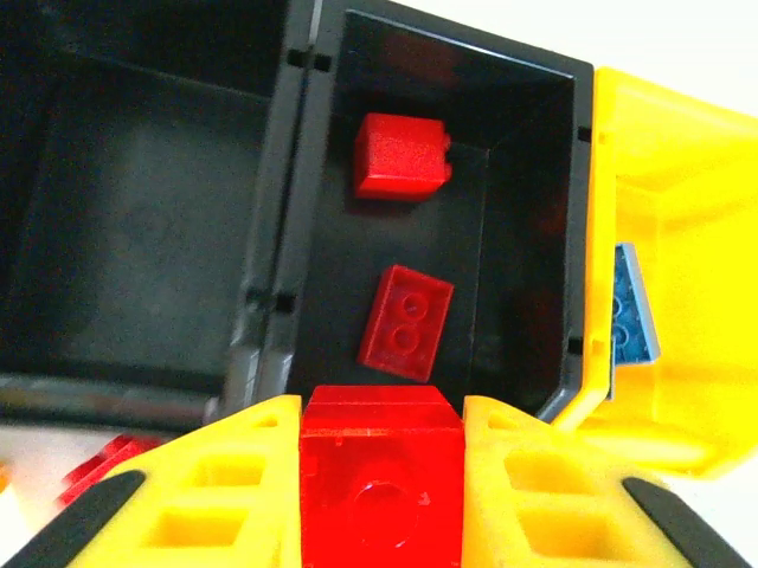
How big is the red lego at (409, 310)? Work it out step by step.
True size ≈ 4.8 cm
Endpoints: (392, 372), (421, 273)
Apparent size = sqrt((421 - 392)^2 + (372 - 273)^2) = 103 px
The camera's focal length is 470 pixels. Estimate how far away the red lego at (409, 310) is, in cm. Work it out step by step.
Distance from the camera = focal length * true size / apparent size = 470 * 4.8 / 103 = 21.9 cm
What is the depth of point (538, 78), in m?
0.199
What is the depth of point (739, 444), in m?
0.225
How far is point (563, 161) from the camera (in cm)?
19.6
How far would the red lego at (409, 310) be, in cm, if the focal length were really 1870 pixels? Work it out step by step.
Distance from the camera = focal length * true size / apparent size = 1870 * 4.8 / 103 = 87.1 cm
